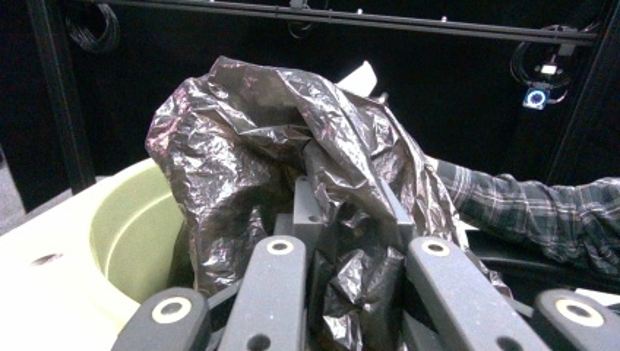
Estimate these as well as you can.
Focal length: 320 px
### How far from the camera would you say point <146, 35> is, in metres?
1.349 metres

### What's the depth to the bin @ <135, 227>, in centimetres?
20.8 centimetres

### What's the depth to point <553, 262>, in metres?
0.469 metres

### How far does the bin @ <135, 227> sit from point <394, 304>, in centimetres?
18.8 centimetres

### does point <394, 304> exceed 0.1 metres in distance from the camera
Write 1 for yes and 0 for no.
0

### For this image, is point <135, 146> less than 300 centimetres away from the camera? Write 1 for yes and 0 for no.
1

